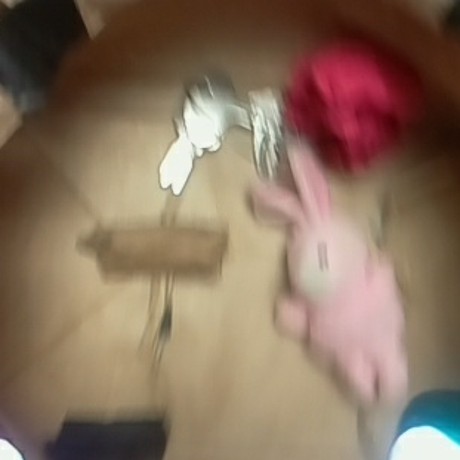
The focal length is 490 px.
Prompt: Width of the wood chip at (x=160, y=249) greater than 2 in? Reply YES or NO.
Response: NO

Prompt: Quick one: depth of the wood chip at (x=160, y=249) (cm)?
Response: 22.7 cm

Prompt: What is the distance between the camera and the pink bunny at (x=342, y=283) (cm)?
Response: 21.3 cm

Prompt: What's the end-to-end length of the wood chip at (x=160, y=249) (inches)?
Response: 2.6 in

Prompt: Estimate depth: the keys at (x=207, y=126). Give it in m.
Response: 0.230 m

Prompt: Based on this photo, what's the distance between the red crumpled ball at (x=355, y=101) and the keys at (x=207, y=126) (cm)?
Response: 6.7 cm

